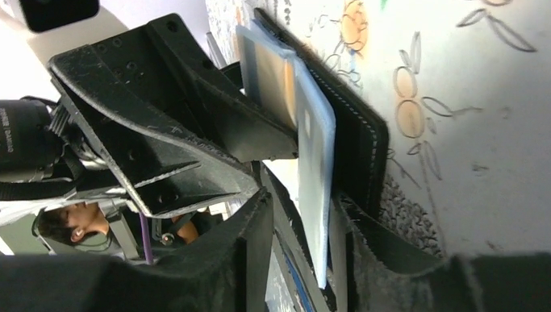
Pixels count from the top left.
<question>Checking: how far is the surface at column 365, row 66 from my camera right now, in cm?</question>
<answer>Approx. 11.1 cm.</answer>
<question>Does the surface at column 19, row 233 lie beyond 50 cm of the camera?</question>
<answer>Yep.</answer>
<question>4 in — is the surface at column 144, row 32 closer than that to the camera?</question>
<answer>Nope.</answer>
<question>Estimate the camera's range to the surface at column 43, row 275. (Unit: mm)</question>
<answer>Approx. 34 mm.</answer>
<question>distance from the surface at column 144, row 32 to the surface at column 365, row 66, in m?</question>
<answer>Approx. 0.160 m.</answer>
